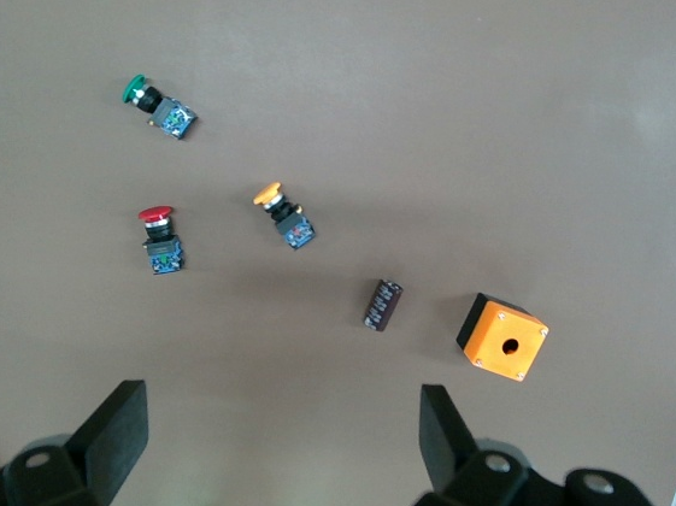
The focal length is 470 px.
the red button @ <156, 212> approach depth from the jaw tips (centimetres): 39.7
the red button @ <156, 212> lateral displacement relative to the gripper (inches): 7.0 to the left
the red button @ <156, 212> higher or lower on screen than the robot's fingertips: higher
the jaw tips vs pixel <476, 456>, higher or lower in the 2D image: higher
